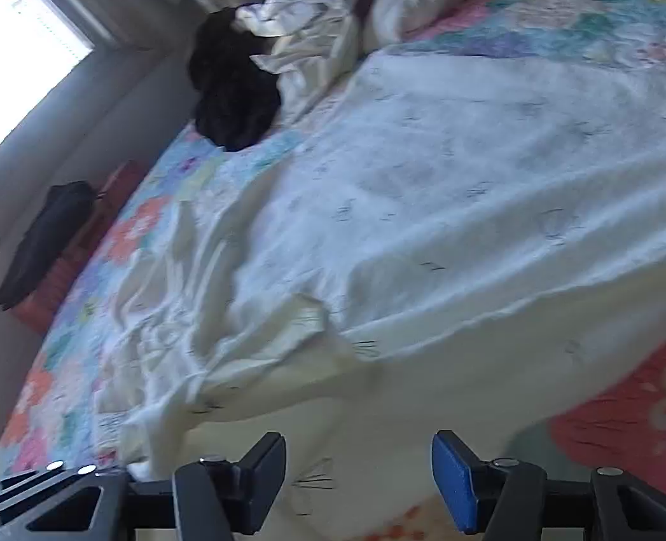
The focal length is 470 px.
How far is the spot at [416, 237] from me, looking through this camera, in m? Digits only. 0.341
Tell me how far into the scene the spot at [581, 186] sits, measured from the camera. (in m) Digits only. 0.292
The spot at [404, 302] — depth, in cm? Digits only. 32.1
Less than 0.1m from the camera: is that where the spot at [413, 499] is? No
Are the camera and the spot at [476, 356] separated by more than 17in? No
